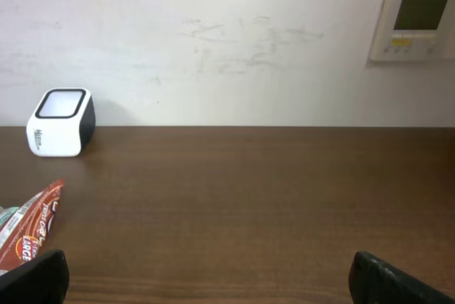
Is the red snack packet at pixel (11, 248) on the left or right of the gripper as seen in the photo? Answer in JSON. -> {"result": "left"}
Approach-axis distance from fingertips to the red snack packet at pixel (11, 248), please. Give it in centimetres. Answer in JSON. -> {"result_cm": 15.9}
